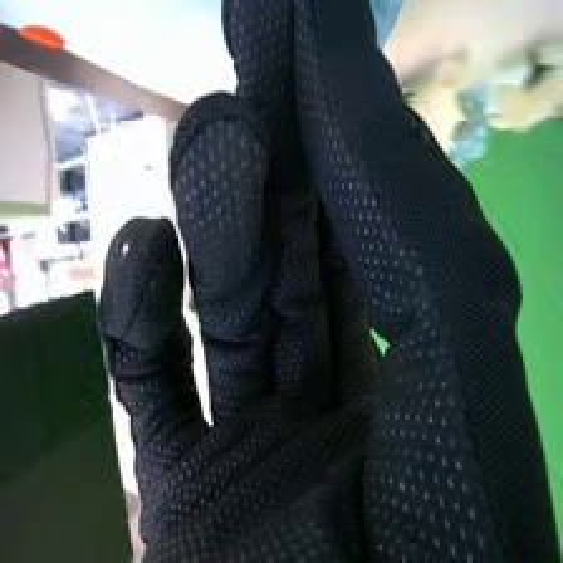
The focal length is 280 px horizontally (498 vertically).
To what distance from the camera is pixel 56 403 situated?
462 millimetres

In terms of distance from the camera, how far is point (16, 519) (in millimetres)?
387

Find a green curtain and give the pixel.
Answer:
(529,214)

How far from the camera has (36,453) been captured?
42.0cm

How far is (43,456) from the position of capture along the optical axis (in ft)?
1.419

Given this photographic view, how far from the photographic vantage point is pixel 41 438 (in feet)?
1.412
